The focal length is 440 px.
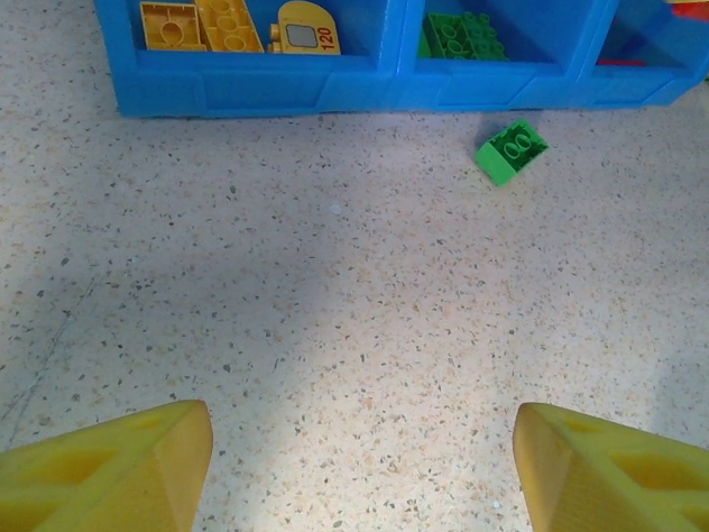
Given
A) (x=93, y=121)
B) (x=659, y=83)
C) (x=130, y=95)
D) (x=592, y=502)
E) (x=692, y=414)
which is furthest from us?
(x=659, y=83)

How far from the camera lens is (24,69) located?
25.0cm

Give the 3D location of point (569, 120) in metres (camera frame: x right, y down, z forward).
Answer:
(0.192, -0.130, 0.387)

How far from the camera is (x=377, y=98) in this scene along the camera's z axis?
0.275 metres

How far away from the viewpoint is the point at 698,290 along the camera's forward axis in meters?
0.352

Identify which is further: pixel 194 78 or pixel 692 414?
pixel 692 414

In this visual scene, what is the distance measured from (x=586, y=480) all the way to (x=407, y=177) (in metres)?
0.258

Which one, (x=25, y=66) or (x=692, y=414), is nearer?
(x=25, y=66)

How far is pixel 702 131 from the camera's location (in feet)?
1.476

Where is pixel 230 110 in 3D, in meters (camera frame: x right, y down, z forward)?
(-0.071, -0.089, 0.250)

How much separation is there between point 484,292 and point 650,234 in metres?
0.183

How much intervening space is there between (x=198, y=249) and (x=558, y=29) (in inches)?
11.73

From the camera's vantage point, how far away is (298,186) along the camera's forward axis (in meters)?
0.275

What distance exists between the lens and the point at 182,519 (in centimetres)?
8.0

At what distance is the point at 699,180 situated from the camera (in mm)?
414

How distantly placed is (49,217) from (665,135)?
0.518 meters

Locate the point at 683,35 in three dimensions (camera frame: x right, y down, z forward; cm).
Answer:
(28.9, -20.2, 37.9)

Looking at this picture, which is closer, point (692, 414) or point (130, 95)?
point (130, 95)

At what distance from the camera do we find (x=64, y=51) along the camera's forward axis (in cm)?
26.2

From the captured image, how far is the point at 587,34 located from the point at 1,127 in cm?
36.7

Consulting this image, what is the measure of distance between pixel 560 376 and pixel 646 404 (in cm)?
7.0

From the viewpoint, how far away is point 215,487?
20.0 centimetres

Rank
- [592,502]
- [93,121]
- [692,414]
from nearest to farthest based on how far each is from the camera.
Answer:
1. [592,502]
2. [93,121]
3. [692,414]
